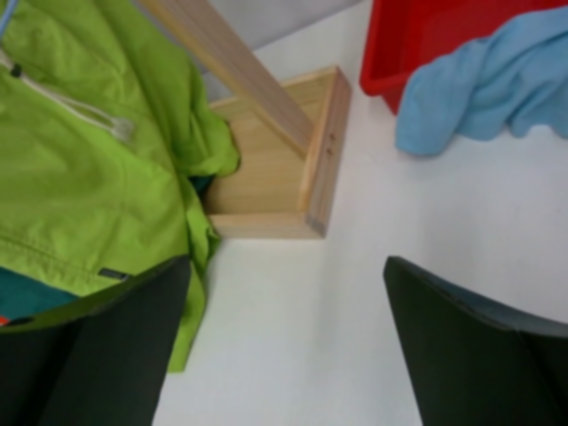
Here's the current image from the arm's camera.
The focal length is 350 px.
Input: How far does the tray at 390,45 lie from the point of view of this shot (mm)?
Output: 437 mm
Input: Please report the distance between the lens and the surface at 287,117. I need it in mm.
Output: 402 mm
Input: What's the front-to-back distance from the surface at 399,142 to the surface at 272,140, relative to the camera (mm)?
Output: 175 mm
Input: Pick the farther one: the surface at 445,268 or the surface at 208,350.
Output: The surface at 208,350
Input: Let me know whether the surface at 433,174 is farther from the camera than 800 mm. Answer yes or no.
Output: No
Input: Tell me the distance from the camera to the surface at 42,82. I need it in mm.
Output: 395 mm
